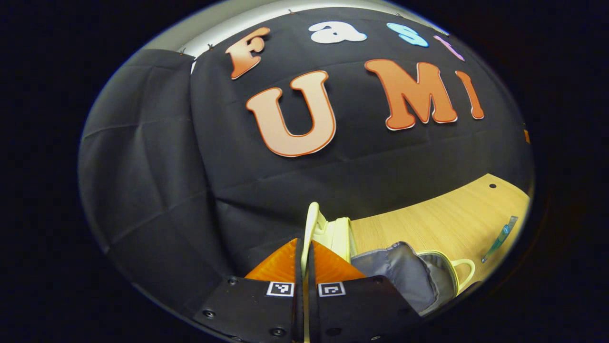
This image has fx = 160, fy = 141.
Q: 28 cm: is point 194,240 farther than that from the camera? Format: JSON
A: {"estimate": true}
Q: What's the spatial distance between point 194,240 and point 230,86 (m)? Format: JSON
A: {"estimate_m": 0.783}
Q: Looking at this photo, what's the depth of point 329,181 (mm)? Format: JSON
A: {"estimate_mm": 600}
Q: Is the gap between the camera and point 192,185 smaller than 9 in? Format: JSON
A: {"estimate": false}
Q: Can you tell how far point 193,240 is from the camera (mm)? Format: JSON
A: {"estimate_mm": 460}
